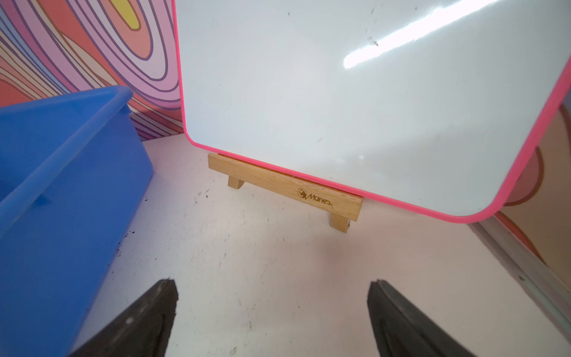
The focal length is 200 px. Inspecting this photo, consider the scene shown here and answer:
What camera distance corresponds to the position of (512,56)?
0.416 feet

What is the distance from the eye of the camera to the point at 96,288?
0.223m

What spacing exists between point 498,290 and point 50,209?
0.400 metres

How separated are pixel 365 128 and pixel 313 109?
51mm

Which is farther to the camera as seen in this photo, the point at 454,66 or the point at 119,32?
the point at 119,32

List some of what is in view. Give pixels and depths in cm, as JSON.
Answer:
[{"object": "wooden easel", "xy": [288, 188], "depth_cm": 21.8}, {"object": "basket", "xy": [61, 154], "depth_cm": 18.5}]

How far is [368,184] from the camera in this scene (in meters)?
0.192

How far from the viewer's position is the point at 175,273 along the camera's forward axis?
22.7 centimetres

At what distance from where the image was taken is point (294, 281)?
0.671 feet

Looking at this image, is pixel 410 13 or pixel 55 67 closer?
pixel 410 13

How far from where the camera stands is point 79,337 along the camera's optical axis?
0.197 metres

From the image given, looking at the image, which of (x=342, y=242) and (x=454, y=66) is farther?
(x=342, y=242)

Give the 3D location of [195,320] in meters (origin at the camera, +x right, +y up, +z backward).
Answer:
(-0.078, -0.128, -0.194)

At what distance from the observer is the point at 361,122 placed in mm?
180

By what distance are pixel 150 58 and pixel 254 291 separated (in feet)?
1.398

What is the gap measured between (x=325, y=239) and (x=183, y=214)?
196 millimetres

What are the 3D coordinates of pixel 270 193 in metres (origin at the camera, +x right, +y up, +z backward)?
(-0.008, -0.021, -0.286)

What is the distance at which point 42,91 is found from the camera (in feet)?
1.307
